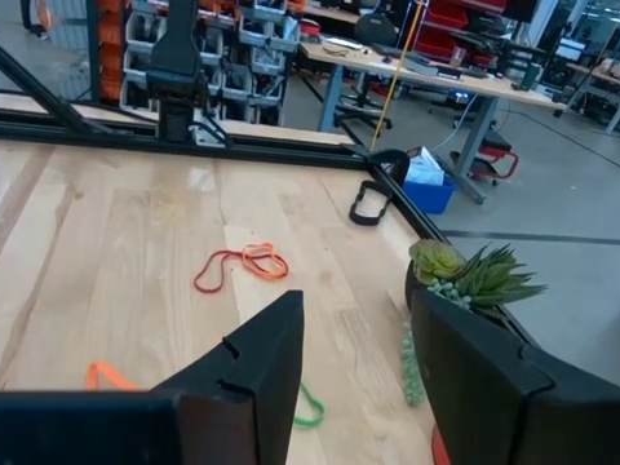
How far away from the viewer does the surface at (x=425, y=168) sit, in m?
2.499 m or so.
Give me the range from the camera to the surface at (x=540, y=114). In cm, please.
534.9 cm, roughly.
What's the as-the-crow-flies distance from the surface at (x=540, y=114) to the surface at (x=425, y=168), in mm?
approx 3832 mm
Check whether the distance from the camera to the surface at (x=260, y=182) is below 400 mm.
No.
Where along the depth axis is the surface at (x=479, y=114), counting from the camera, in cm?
I'd estimate 290.4 cm.
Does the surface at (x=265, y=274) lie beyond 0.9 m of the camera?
No.
